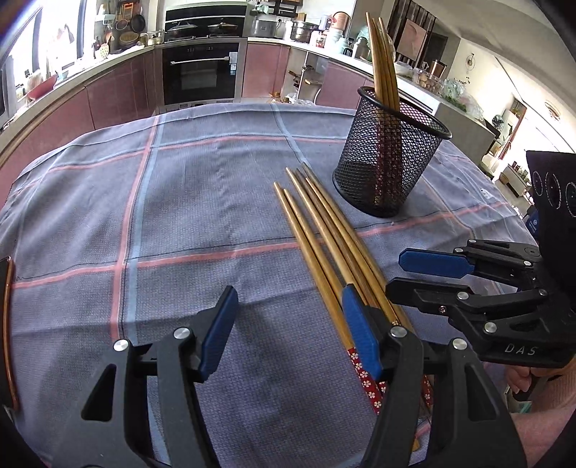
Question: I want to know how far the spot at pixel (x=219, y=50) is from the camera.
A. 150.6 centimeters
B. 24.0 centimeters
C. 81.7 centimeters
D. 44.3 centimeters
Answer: A

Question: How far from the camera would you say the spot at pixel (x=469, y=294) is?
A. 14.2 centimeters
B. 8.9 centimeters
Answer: B

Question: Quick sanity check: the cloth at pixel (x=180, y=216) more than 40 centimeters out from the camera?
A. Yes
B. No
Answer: B

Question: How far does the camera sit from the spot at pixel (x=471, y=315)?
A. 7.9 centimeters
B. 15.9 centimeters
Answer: A

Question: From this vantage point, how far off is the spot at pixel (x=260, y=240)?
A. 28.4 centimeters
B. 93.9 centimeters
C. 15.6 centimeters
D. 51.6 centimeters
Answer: C

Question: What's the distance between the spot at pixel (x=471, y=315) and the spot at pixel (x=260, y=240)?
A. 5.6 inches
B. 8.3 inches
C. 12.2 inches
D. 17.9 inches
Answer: A

